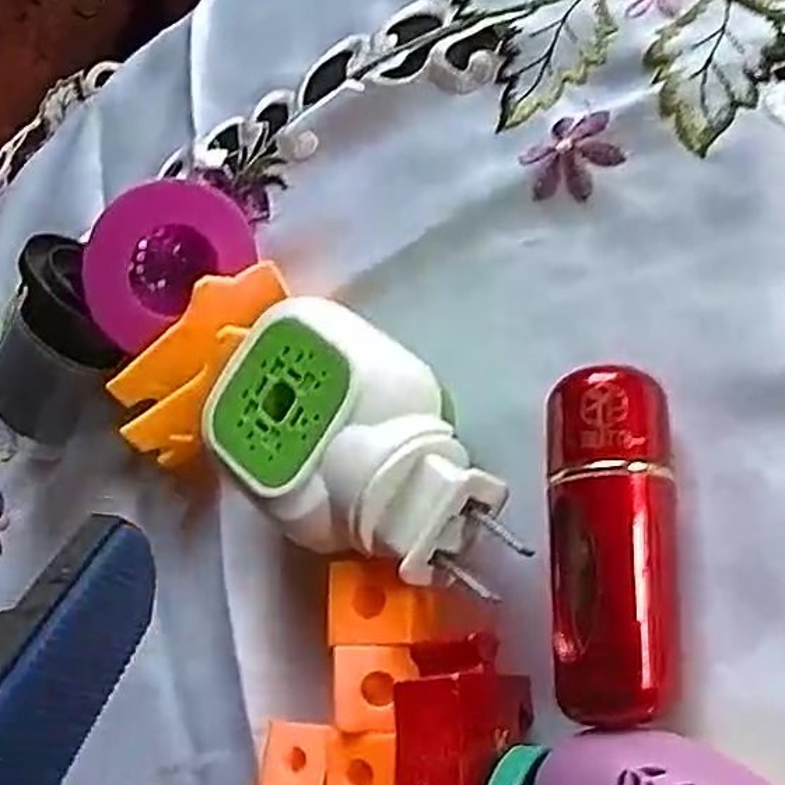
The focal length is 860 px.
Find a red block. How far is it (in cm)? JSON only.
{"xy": [458, 721], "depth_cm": 14.5}
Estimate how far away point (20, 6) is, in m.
0.635
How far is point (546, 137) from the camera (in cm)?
23.4
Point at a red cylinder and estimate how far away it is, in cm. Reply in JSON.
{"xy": [613, 538], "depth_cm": 15.5}
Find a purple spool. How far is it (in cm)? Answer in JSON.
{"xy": [170, 234], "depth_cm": 25.5}
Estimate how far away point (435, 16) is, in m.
0.284
